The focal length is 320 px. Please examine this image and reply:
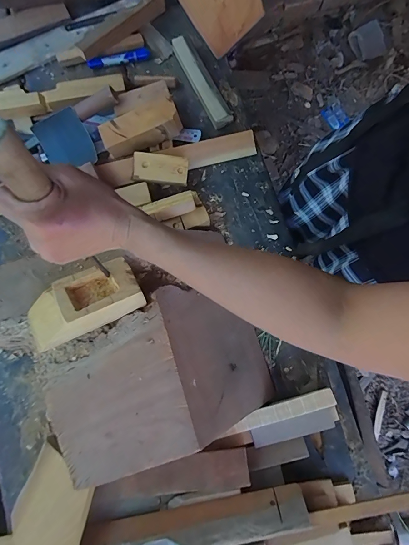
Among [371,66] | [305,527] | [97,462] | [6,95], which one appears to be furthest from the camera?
[371,66]

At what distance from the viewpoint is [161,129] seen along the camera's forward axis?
0.599m

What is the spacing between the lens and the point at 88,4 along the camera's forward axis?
27.02 inches

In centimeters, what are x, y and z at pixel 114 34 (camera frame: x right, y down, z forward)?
(-18.9, -50.2, 66.5)

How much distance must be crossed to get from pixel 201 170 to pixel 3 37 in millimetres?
525

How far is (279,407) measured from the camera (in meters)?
0.517

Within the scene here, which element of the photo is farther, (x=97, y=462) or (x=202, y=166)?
(x=202, y=166)

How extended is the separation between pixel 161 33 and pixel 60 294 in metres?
0.630

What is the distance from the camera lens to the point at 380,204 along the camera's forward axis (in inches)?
13.46

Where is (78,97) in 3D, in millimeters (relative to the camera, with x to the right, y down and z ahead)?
(-261, -362, 651)

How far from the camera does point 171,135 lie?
2.104 feet

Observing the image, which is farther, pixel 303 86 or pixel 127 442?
pixel 303 86

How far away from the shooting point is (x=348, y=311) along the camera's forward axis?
234mm

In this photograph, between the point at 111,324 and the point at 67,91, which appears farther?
the point at 67,91

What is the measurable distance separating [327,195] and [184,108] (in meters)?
0.370

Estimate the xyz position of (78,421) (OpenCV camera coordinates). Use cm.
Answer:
(-16.4, 19.4, 41.0)

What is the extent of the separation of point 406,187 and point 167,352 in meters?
0.337

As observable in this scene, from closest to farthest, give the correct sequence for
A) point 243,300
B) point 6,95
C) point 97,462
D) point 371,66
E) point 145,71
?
point 243,300 → point 97,462 → point 6,95 → point 145,71 → point 371,66

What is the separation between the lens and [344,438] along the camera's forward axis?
54.5cm

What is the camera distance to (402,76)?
1.233 m

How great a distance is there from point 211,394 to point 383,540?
0.368 meters

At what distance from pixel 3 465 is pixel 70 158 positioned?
1.924 ft

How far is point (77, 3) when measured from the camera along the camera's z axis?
0.682m
